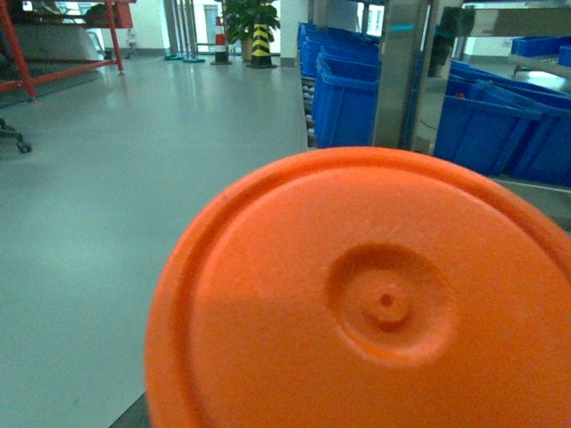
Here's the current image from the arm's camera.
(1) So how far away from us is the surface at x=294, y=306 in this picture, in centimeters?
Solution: It's about 7.3 cm away.
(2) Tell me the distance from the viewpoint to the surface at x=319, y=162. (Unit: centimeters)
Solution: Maybe 8.8 cm.
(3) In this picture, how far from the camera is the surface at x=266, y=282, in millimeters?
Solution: Roughly 75 mm.
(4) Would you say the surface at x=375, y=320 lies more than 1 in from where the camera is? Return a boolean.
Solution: True
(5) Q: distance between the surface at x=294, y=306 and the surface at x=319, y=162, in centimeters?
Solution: Looks like 3.5 cm.
